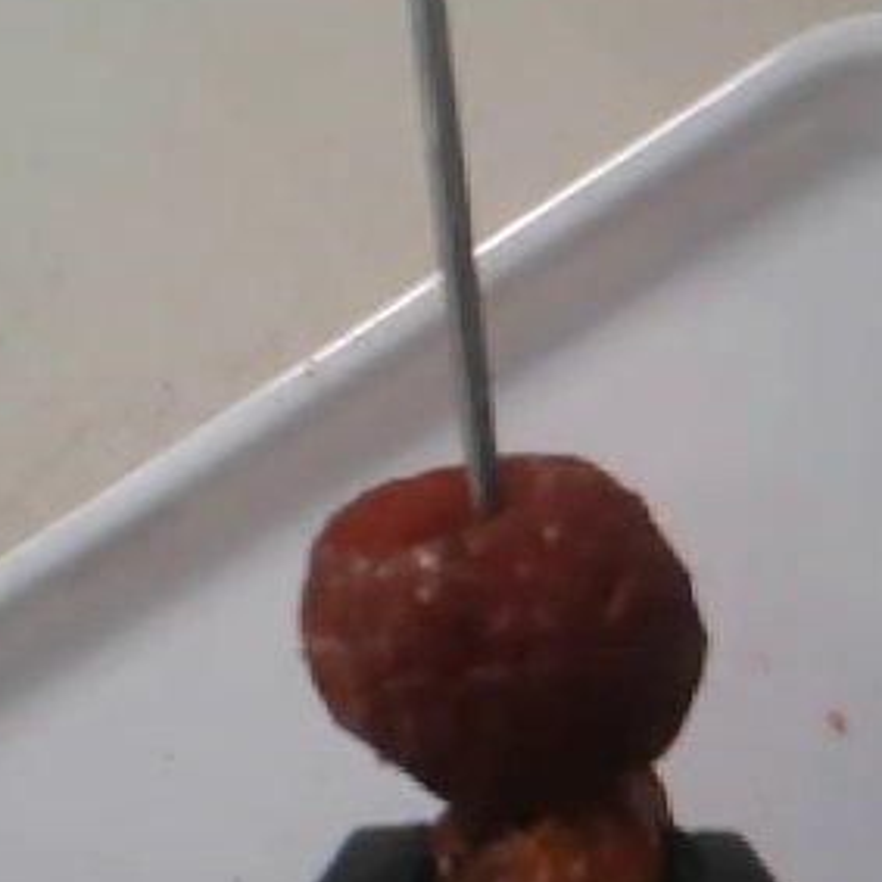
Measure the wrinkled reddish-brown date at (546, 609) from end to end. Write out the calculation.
Actual span ≈ 2.6 cm
Edge pixels: (331, 710), (670, 552)
Span in the image = √((670 − 331)² + (710 − 552)²) = 374 px
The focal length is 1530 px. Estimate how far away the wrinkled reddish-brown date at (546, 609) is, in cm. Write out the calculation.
Depth = focal length × actual span / span in the image = 1530 × 2.6 / 374 = 10.6 cm
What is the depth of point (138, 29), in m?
0.253
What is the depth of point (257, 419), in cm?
24.5
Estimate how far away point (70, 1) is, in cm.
25.5
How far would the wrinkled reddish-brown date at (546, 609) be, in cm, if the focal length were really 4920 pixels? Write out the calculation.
Depth = focal length × actual span / span in the image = 4920 × 2.6 / 374 = 34.2 cm
